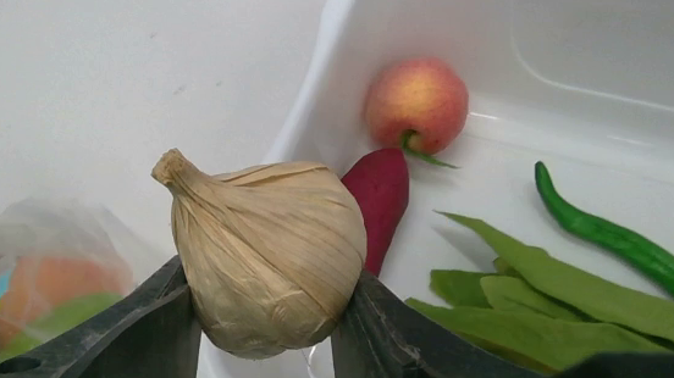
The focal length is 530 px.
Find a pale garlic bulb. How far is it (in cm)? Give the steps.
Location: (270, 255)
Edges: (248, 168), (306, 347)
Apparent span = √((306 − 248)² + (347 − 168)²) = 188 px
True span ≈ 4.2 cm
Depth = focal length × true span ÷ apparent span = 530 × 4.2 ÷ 188 = 11.8 cm
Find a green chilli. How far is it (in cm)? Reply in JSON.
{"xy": [641, 255], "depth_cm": 34.1}
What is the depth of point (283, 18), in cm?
48.6
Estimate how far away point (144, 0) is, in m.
0.518
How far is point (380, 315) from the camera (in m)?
0.101
